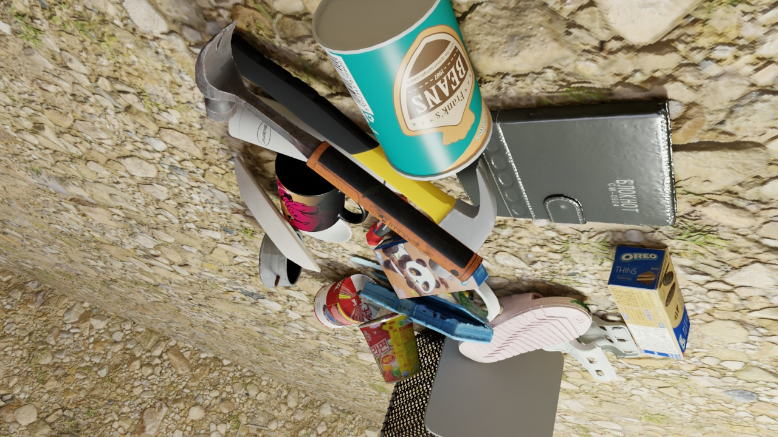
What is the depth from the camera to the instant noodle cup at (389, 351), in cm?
99.1
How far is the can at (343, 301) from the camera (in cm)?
103.1
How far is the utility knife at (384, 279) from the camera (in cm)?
92.9
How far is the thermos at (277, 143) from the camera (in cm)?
61.2
